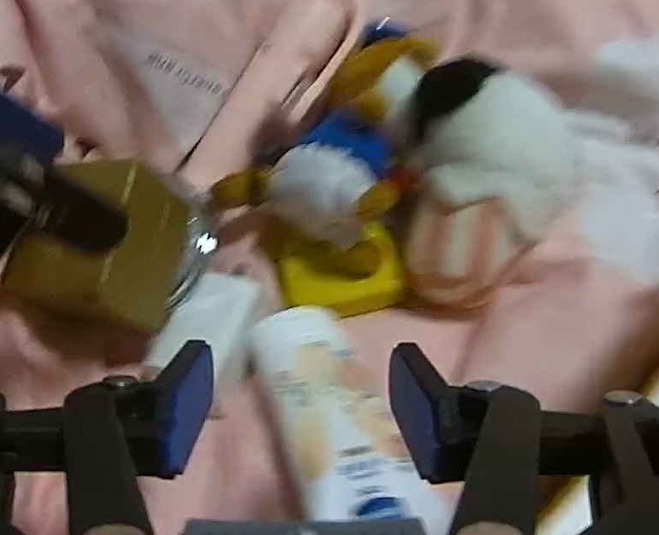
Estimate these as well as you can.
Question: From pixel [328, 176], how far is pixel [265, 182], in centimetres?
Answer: Roughly 3.2 centimetres.

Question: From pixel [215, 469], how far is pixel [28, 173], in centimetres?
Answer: Roughly 15.7 centimetres.

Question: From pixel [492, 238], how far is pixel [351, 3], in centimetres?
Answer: Roughly 14.2 centimetres.

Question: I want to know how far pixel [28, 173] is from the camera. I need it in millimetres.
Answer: It's about 132 millimetres away.

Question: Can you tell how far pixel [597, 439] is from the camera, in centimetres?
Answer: Roughly 8.7 centimetres.

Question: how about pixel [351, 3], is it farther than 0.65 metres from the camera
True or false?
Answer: false

